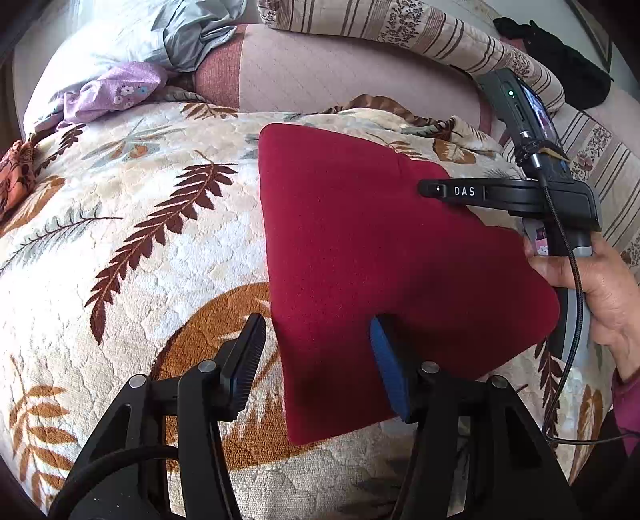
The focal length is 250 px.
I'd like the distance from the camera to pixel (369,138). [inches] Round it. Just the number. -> 14
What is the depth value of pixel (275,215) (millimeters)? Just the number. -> 155
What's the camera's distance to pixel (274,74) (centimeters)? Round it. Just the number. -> 37
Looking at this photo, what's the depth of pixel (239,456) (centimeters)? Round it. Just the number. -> 9
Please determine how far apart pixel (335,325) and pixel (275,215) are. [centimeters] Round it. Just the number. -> 8
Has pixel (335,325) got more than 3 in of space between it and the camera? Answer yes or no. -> yes
